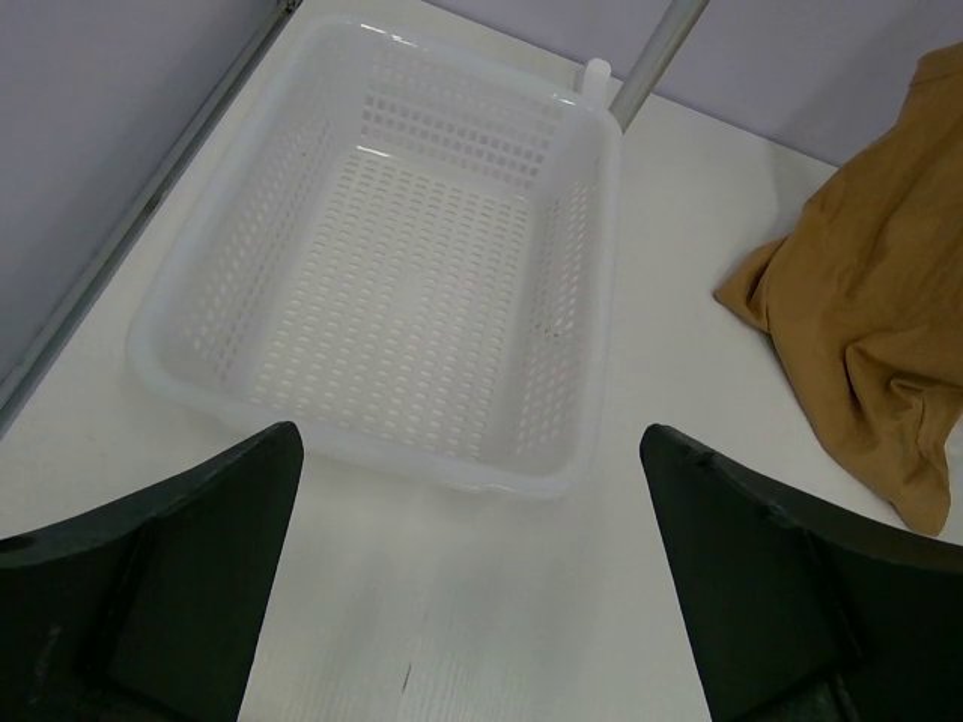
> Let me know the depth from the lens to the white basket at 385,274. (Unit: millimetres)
approx. 477 mm
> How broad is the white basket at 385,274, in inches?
approx. 10.5 in
